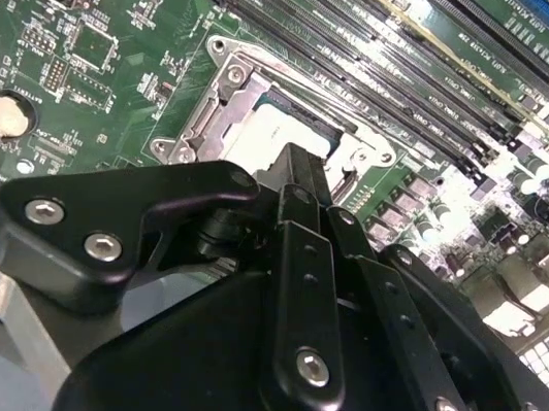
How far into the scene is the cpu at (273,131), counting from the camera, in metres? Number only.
0.186
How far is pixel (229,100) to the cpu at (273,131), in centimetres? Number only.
2.4
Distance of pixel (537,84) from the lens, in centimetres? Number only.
17.8
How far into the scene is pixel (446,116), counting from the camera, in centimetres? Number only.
18.7
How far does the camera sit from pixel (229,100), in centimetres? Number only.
17.9
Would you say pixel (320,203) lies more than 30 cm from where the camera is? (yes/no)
no
